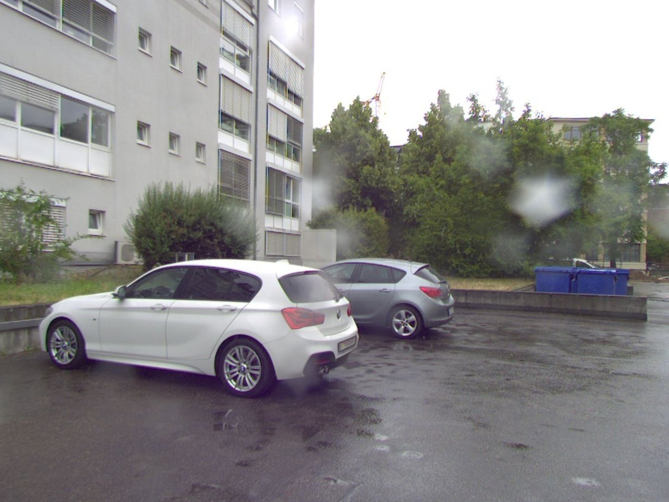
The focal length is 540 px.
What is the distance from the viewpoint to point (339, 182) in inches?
1545

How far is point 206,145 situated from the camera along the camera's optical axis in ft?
71.3

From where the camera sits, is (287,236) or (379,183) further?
(379,183)

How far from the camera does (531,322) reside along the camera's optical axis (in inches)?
521

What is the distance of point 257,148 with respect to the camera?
25.8 metres

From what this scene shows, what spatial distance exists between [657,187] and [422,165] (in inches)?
914

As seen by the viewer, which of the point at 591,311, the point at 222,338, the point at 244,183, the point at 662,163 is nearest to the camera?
the point at 222,338

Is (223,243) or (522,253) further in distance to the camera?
(522,253)

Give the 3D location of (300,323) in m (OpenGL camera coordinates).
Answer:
(-0.36, -0.74, -5.65)

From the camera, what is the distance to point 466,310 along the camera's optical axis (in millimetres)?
14742

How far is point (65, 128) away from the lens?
1832cm

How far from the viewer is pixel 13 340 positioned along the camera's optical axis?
758 cm

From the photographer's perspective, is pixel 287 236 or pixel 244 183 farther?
pixel 287 236

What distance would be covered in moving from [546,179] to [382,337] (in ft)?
47.5

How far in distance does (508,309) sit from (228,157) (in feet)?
46.0

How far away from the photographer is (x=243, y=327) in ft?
18.8

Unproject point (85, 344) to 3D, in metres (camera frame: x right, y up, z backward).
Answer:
(-3.10, -1.12, -6.59)

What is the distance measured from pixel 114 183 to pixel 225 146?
22.4 feet

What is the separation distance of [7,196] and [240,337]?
8388 mm

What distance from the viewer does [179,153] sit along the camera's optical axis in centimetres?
2012

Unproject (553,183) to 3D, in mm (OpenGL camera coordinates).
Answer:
(9299, 2770, -23286)

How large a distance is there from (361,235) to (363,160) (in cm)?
1532

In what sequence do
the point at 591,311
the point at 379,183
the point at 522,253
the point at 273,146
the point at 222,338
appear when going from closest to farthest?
the point at 222,338
the point at 591,311
the point at 522,253
the point at 273,146
the point at 379,183
